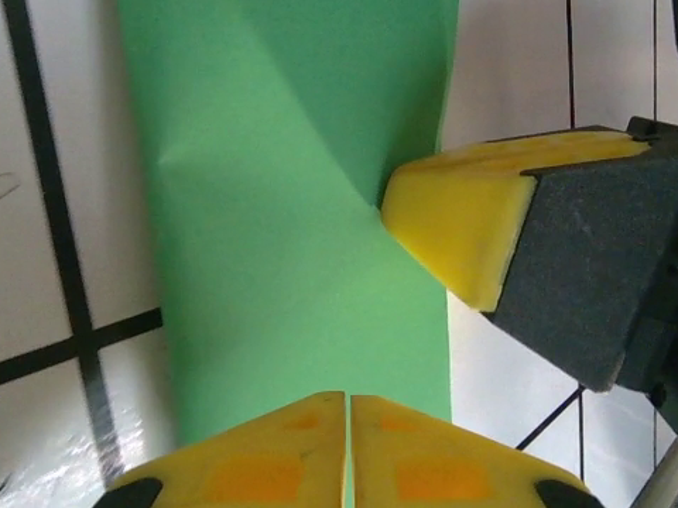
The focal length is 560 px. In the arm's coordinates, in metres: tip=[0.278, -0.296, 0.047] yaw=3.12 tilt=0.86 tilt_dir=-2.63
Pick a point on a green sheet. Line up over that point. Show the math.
Green sheet: at (288, 2)
Spot straight below the gripper: (220, 368)
Gap right in the image ~ 0.017 m
Gap up in the image ~ 0.080 m
Image right, in the arm's axes = (cos(yaw), sin(yaw)) = (cos(3.12), sin(3.12)) = (-1.000, 0.022)
Image up, in the arm's axes = (-sin(yaw), cos(yaw)) = (-0.022, -1.000)
Move = gap right * image right + gap up * image up = 0.017 * (-1.000, 0.022) + 0.080 * (-0.022, -1.000) = (-0.019, -0.080) m
Goal = tip + move = (0.278, -0.296) + (-0.019, -0.080) = (0.259, -0.376) m
Length of the move = sqrt((-0.019)**2 + (-0.080)**2) = 0.082 m
Lined up to begin with (within 0.02 m)? 0.082 >= 0.02, so no
